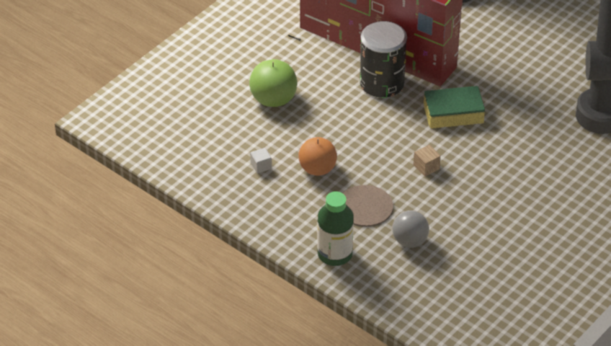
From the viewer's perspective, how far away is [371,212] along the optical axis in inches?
118.94

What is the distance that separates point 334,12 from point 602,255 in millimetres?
634

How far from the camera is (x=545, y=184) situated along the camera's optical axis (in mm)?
3068

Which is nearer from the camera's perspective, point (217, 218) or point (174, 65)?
point (217, 218)

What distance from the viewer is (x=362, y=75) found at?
10.467ft

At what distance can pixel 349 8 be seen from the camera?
126.94 inches

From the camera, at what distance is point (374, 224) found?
3.004 metres

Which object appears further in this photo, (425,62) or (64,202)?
(64,202)

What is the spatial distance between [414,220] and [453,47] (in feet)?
1.288

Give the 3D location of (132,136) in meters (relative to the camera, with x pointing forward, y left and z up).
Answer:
(3.143, 0.280, 0.059)

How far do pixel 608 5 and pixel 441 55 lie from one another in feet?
1.009

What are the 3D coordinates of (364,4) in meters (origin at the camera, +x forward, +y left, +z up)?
(3.198, -0.098, 0.277)

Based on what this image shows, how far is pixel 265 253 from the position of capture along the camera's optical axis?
296.7 cm

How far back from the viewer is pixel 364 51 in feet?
10.327

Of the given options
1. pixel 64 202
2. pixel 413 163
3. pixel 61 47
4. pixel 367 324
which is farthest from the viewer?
pixel 61 47

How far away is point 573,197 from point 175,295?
3.591ft

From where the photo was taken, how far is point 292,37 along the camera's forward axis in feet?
10.845
